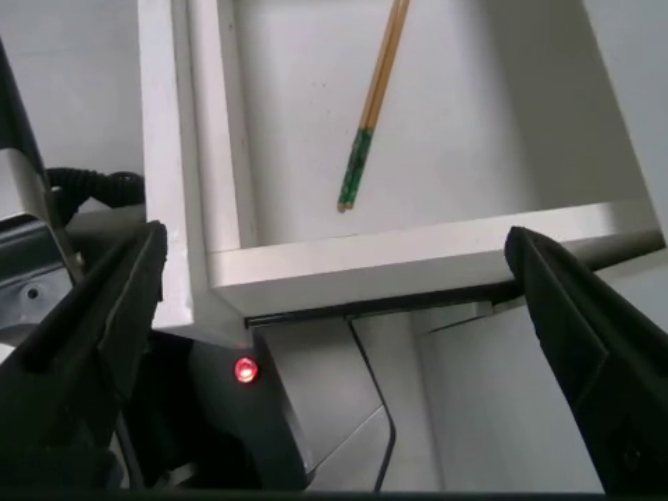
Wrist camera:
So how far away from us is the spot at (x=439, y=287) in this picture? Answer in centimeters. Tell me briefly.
The camera is separated from the spot at (x=439, y=287) by 33.8 centimeters.
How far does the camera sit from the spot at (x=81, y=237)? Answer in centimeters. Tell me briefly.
The distance between the lens and the spot at (x=81, y=237) is 53.9 centimeters.
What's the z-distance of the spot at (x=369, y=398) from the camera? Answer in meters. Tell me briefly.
The spot at (x=369, y=398) appears at a camera distance of 0.516 meters.
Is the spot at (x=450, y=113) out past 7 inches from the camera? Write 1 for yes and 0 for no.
1
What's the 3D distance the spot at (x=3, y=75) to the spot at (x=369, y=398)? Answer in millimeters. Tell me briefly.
The distance from the spot at (x=3, y=75) to the spot at (x=369, y=398) is 450 millimeters.
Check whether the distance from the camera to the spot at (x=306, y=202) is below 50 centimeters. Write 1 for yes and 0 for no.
1
